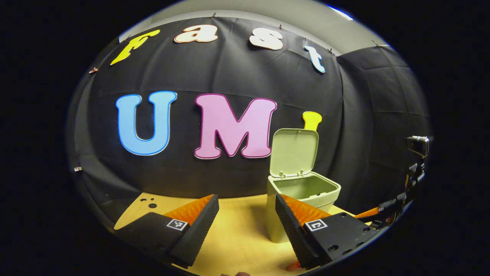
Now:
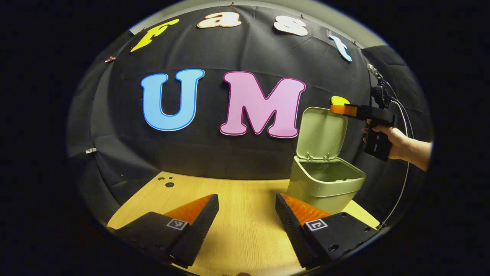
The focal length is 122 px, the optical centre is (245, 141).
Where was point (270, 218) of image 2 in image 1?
[256, 231]
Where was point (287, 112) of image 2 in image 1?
[259, 133]
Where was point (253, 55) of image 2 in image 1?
[225, 74]
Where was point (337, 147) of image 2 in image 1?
[310, 162]
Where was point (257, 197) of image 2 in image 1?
[239, 213]
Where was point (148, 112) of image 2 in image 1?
[124, 136]
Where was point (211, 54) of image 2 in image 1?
[184, 74]
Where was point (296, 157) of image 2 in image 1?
[270, 176]
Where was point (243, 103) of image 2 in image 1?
[216, 127]
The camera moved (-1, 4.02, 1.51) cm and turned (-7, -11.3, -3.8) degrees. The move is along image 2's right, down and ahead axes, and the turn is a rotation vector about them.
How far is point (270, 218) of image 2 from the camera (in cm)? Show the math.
Match in image 1: (256, 231)
Lens distortion: too large to triangulate
Estimated depth ≈ 38.7 cm
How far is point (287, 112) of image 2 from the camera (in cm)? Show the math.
Match in image 1: (259, 133)
Lens distortion: too large to triangulate
Estimated depth ≈ 49.2 cm
